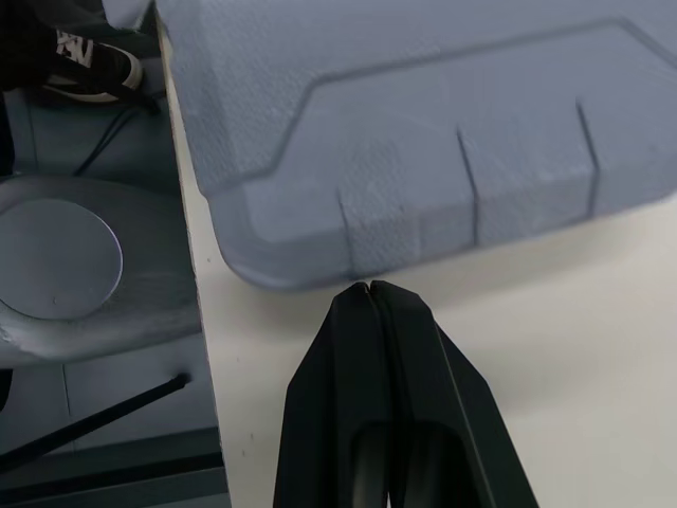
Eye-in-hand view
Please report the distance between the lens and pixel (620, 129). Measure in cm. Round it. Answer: 8
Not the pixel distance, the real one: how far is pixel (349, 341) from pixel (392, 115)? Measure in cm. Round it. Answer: 4
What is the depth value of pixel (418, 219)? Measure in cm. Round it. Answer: 7
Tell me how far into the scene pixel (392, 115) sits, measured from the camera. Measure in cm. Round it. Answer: 8
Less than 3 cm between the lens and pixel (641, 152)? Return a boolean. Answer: false
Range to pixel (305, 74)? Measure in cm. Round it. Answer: 8
